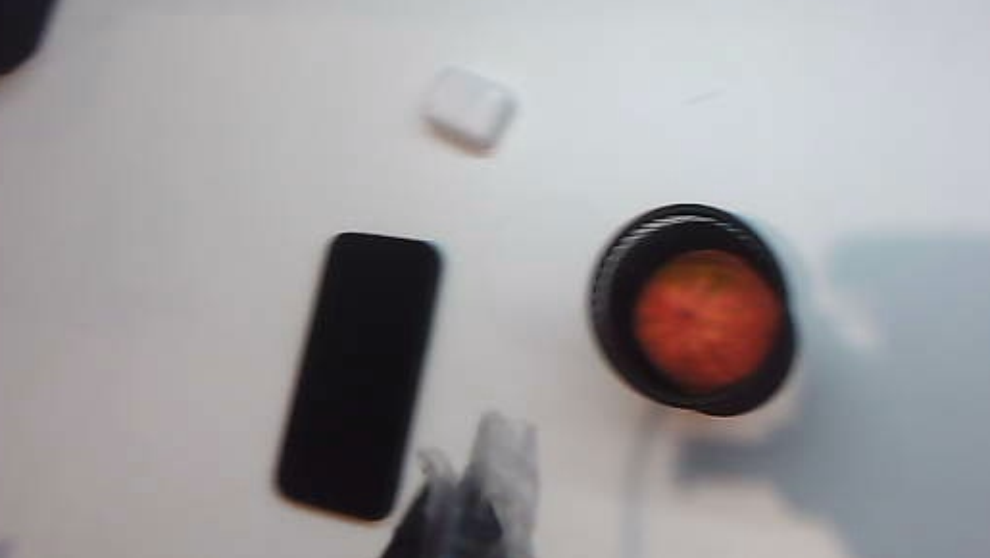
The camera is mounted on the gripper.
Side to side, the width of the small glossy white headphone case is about 5.9 centimeters.
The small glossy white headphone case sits 55.8 centimeters from the camera.
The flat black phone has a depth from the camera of 52.9 centimeters.
